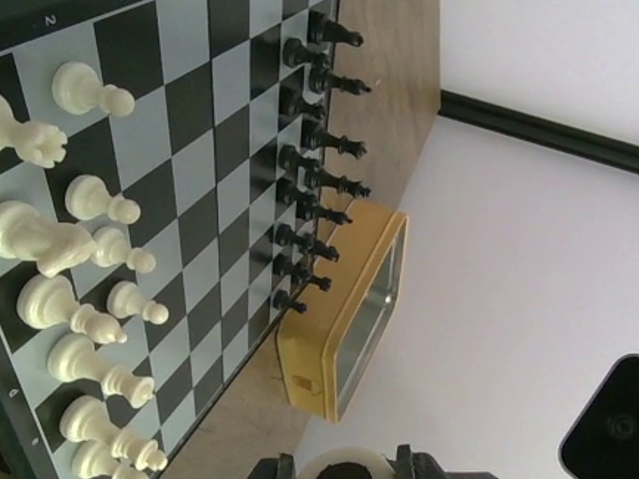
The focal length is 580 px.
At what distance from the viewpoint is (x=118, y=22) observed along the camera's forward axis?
0.20m

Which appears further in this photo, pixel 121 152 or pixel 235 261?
pixel 235 261

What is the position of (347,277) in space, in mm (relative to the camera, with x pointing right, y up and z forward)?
(26, -36, 533)

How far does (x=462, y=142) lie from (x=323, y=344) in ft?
1.70

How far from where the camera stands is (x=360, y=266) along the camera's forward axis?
0.54 metres

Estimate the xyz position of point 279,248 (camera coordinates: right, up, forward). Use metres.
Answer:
(-0.027, -0.007, 0.403)

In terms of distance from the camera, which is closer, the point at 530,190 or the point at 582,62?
the point at 582,62

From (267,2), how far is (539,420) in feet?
2.19

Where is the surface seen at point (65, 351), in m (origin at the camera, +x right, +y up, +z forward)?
(-0.095, -0.042, 0.217)

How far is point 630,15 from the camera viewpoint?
2.023 feet

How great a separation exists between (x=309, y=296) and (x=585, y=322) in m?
0.46

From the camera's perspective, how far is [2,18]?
160 millimetres

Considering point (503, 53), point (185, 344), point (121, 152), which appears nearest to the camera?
point (121, 152)

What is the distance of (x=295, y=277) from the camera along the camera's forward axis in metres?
0.45

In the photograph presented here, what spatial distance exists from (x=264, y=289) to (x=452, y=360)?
1.546 ft

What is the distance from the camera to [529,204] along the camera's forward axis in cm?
84.8

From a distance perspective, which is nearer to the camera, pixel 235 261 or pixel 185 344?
pixel 185 344

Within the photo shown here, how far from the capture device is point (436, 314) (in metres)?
0.82

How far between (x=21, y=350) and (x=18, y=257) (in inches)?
1.83

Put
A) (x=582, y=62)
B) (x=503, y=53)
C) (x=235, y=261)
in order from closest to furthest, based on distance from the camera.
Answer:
(x=235, y=261)
(x=582, y=62)
(x=503, y=53)

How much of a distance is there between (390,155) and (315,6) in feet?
1.18

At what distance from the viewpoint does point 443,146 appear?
0.90m

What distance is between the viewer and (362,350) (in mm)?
687
